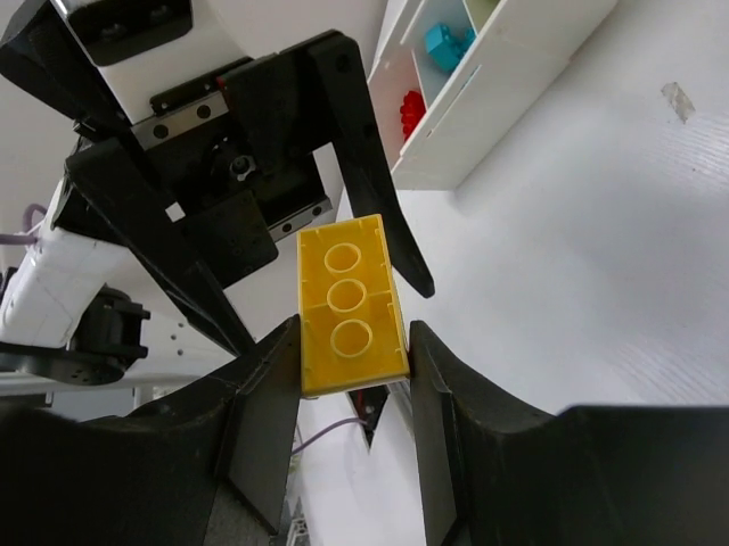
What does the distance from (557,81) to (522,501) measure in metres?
0.400

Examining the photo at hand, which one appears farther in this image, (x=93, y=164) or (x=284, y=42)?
(x=284, y=42)

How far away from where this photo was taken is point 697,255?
265mm

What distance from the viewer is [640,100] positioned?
304mm

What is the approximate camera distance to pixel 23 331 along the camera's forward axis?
1.252 ft

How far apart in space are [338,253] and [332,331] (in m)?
0.030

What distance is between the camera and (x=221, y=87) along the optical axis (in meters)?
0.188

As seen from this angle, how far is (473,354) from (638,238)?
20.7cm

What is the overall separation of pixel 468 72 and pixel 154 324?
16.68 inches

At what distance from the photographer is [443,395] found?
0.082m

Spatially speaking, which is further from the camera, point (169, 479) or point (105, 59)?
point (105, 59)

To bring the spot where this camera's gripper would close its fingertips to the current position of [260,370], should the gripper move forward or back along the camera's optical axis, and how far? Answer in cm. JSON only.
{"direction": "back", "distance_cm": 5.3}

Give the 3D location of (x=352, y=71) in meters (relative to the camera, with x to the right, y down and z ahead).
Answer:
(-0.010, -0.088, 0.197)

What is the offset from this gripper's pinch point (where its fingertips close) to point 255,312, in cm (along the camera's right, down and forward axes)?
(-24.7, 7.1, 80.2)

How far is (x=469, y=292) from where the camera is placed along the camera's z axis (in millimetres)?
468

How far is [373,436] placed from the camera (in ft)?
2.164

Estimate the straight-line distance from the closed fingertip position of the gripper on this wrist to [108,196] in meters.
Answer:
0.108

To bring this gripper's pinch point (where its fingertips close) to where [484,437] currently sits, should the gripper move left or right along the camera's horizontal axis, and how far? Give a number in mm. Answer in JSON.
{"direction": "right", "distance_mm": 16}

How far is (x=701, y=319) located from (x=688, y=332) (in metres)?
0.011

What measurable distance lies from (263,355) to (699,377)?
10.67 inches

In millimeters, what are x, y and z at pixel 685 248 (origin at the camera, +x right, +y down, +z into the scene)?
(191, -13, 272)

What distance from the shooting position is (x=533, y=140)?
39.4 cm

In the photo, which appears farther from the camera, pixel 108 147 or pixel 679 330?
pixel 679 330

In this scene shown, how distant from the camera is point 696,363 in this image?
10.34 inches

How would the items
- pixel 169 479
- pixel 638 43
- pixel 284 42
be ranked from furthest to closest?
pixel 284 42 → pixel 638 43 → pixel 169 479

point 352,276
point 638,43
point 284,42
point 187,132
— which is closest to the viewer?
point 352,276

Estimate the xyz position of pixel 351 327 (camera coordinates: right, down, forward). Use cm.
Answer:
(-0.7, 1.7, 13.4)
